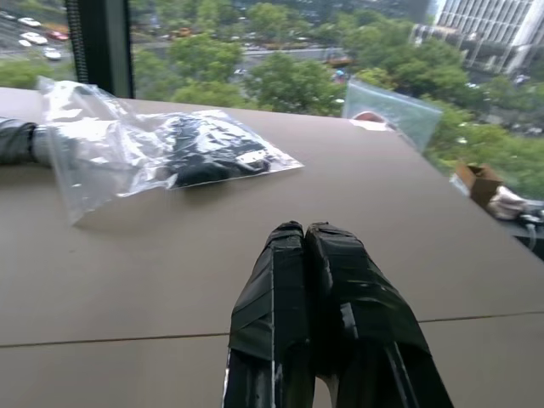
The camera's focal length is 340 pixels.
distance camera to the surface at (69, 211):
27 centimetres
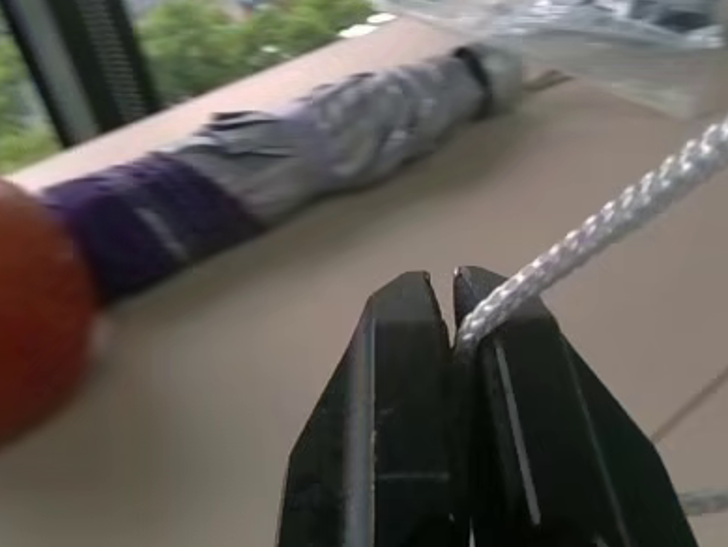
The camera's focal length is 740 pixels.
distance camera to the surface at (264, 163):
28 centimetres
